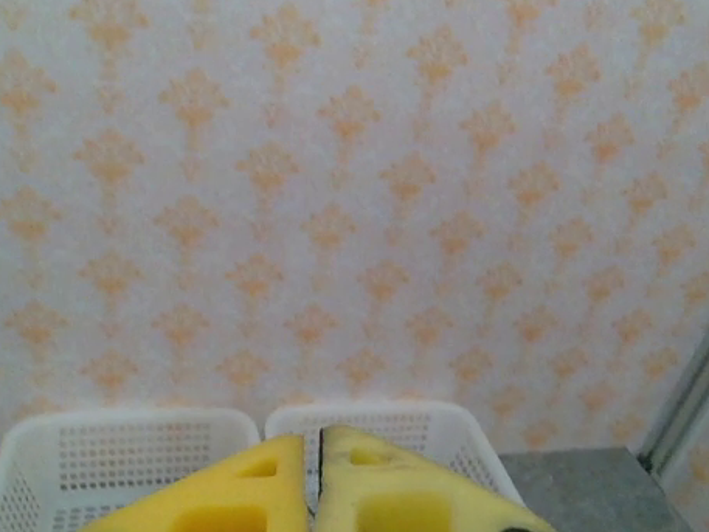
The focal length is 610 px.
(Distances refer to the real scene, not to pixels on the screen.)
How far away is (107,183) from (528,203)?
43.1 cm

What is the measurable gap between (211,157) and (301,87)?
10.4 cm

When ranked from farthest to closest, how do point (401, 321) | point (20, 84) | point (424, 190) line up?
1. point (401, 321)
2. point (424, 190)
3. point (20, 84)

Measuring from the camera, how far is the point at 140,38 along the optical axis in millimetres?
479

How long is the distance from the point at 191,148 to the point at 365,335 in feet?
0.984

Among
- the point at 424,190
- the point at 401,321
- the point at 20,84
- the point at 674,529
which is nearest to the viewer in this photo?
the point at 20,84

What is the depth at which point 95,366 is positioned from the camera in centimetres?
64.1

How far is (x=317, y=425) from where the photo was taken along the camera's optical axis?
73.9 centimetres

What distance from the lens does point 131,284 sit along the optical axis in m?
0.599

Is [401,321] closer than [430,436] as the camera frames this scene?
Yes

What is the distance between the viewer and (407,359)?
74.8 cm

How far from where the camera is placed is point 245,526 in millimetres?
74

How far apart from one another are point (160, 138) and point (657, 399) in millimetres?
778

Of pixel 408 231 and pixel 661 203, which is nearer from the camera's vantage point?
pixel 408 231

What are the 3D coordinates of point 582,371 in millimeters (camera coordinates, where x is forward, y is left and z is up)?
(840, -303, -140)

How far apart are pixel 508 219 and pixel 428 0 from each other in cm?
25.5

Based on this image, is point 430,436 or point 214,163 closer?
point 214,163

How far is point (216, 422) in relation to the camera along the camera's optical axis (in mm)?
701

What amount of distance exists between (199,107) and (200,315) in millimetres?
227

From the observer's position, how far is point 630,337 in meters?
0.826

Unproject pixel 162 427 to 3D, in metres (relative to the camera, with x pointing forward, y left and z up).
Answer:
(0.684, 0.217, -0.182)

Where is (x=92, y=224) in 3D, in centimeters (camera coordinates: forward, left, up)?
(55.5, 24.5, 3.9)

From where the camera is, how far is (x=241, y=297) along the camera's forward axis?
0.641m
